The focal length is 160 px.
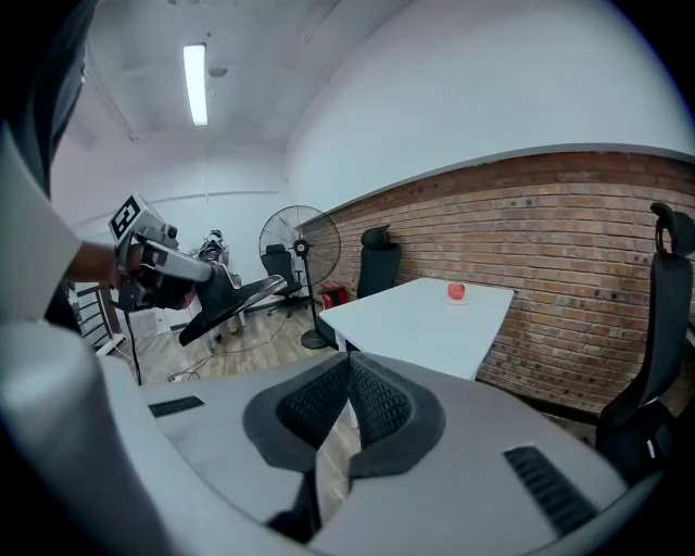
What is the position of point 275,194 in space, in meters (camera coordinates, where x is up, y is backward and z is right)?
(1.590, -2.926, -1.436)

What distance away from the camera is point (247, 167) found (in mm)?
2566

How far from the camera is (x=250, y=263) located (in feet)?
9.28

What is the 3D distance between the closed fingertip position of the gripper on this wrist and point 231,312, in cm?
16.1

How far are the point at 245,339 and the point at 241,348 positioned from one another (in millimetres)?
219

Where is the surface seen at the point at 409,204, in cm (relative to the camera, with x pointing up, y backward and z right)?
(52.3, -112.7, 45.9)

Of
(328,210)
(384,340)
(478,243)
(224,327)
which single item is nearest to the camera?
(384,340)

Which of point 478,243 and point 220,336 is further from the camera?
point 220,336

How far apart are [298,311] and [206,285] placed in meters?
2.76

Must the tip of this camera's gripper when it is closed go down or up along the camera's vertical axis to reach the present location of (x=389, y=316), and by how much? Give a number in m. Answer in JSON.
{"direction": "down", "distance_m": 0.110}

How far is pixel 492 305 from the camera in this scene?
1.820ft

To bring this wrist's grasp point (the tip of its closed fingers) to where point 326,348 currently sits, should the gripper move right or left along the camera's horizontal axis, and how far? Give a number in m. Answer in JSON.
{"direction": "left", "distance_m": 0.218}

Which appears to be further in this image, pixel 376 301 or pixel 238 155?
pixel 238 155

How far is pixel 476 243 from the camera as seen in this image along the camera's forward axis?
80.3 cm

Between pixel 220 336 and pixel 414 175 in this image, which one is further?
pixel 220 336

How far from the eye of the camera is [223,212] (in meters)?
2.48

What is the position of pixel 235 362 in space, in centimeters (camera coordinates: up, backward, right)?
(-93.8, -145.6, -121.5)

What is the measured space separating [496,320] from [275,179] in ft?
12.31

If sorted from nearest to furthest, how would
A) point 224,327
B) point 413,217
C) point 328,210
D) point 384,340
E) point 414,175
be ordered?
point 384,340 → point 414,175 → point 413,217 → point 328,210 → point 224,327

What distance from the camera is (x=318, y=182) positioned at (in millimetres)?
1956

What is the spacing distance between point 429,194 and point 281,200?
291.5cm

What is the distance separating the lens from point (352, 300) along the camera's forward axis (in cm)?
201.4

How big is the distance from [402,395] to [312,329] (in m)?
2.10

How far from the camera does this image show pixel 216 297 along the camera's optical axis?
18.0cm

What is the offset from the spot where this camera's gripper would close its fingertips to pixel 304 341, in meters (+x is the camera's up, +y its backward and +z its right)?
(-0.702, -1.664, -0.485)

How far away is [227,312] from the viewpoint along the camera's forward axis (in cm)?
18.1

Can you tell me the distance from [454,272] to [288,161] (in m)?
3.55
